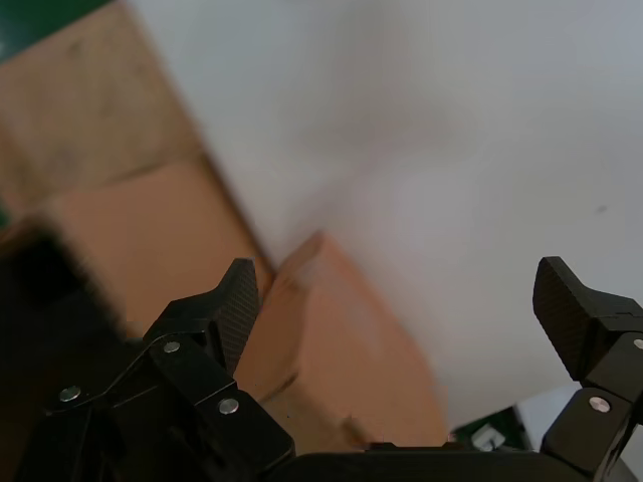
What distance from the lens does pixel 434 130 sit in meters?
0.393

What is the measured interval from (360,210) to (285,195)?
0.237 feet

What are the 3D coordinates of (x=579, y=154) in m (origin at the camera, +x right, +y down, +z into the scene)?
(0.239, -0.081, 0.385)

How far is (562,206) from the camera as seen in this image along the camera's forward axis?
15.62 inches

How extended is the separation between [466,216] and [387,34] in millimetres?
179

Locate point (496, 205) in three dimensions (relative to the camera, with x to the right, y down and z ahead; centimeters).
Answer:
(16.8, -3.4, 40.4)

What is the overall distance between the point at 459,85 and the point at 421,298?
20.6cm

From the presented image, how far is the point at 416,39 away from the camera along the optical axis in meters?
0.376

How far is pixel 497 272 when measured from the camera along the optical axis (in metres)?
0.420

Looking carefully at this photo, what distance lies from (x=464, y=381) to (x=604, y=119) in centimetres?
29.5

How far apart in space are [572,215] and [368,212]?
0.642 feet

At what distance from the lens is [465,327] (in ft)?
1.447

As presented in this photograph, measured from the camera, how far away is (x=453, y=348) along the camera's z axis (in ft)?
1.471

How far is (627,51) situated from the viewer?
359 millimetres

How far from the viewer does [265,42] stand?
0.392 m

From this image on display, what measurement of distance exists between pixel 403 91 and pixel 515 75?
10.1cm

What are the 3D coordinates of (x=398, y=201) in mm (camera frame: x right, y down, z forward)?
(74, -38, 414)

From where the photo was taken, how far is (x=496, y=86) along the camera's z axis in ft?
1.242
